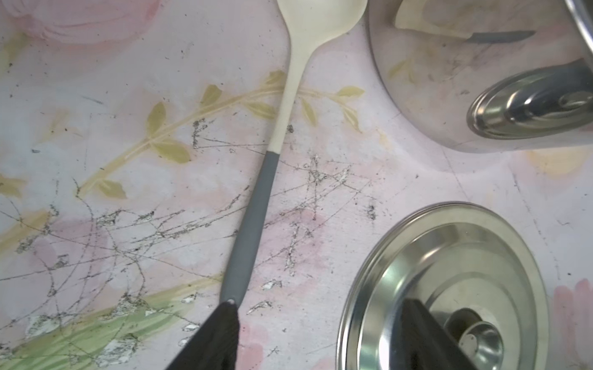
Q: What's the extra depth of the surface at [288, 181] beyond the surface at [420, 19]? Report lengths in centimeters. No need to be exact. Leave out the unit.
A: 6
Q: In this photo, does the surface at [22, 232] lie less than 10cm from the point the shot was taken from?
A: no
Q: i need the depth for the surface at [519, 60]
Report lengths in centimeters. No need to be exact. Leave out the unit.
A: 15
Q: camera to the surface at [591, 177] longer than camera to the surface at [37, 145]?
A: yes
